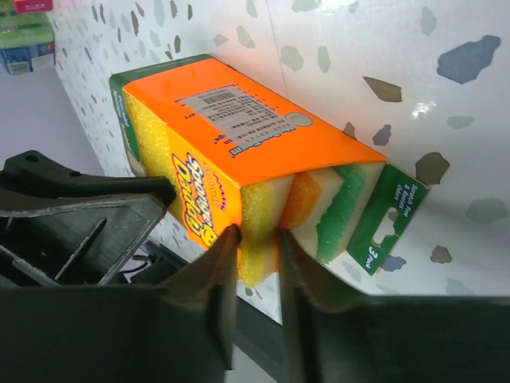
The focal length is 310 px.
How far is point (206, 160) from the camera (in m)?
0.129
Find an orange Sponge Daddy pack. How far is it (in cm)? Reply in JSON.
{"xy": [250, 161], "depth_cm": 12.8}
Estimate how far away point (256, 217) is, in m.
0.126
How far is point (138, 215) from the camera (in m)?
0.169
